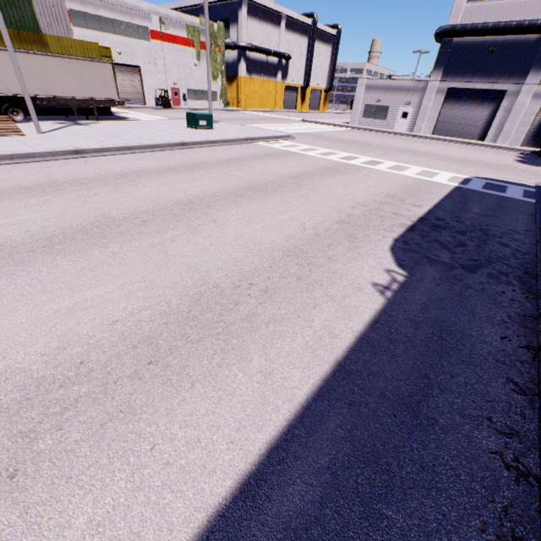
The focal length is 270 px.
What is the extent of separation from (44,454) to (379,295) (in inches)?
177

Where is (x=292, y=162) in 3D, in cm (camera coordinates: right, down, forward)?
(109, -526, 1321)

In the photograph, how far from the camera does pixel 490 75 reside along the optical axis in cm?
2555

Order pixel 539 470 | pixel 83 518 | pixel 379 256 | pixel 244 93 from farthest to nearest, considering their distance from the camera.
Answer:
pixel 244 93, pixel 379 256, pixel 539 470, pixel 83 518

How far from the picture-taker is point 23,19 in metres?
19.7

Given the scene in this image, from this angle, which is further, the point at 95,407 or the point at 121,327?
the point at 121,327

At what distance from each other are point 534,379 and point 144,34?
159ft

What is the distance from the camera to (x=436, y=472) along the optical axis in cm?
237

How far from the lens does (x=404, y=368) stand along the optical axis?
129 inches

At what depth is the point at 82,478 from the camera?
2150 millimetres

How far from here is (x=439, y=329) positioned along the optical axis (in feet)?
12.9

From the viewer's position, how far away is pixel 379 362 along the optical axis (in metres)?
3.34

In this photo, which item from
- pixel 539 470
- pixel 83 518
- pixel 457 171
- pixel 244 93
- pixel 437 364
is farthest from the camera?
pixel 244 93

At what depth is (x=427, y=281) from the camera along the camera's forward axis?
4.97 m

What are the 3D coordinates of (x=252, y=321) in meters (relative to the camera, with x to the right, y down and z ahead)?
(-0.25, 0.71, 3.78)

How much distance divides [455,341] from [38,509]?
467 centimetres

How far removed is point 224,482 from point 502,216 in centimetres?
1046

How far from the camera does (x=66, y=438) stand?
2.38 m

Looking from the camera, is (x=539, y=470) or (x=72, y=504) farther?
(x=539, y=470)

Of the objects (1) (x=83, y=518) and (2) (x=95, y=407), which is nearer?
(1) (x=83, y=518)

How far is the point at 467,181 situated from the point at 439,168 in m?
2.65

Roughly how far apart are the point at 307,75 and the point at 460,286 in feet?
225

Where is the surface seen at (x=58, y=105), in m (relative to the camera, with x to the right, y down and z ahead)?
(-13.69, -10.68, 17.48)
